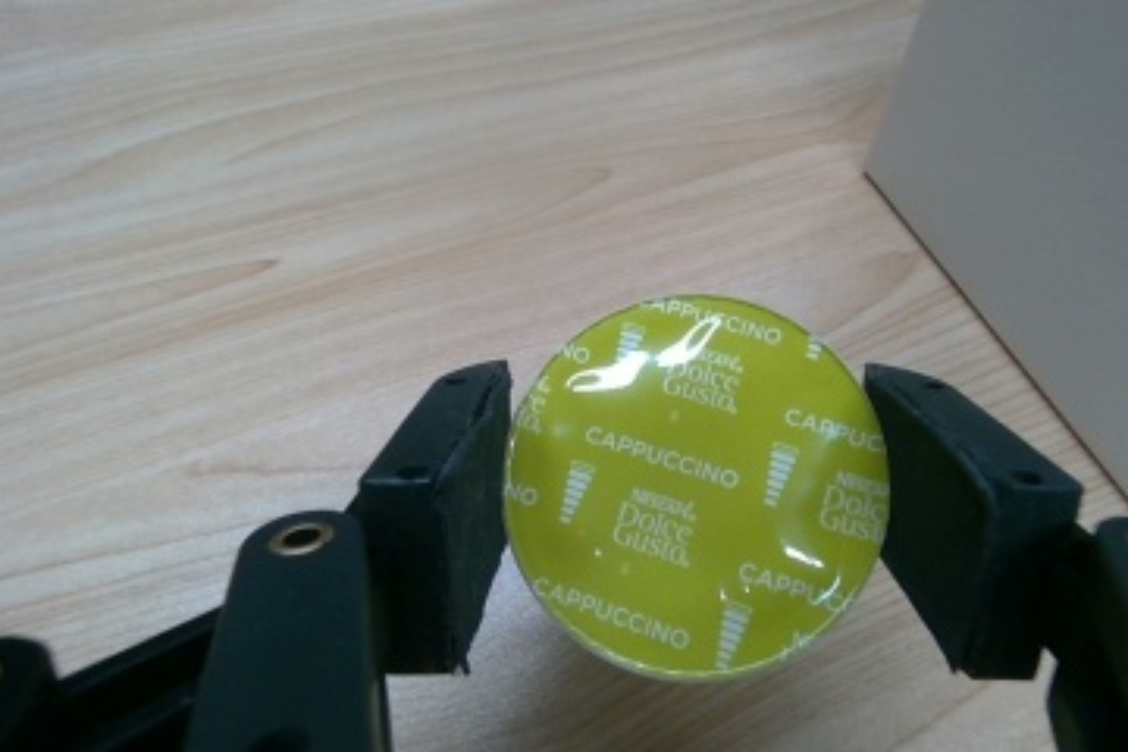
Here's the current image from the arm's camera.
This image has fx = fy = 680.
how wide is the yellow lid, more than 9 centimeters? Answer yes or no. No.
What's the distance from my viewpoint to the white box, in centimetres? 13.8 centimeters.
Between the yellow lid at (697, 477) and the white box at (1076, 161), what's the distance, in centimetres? 11.3 centimeters.
